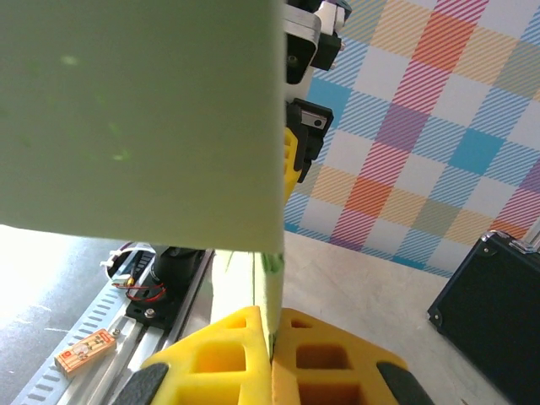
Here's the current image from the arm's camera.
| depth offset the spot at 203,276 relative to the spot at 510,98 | -9 centimetres |
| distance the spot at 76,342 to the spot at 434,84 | 75 centimetres |
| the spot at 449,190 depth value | 76 centimetres |
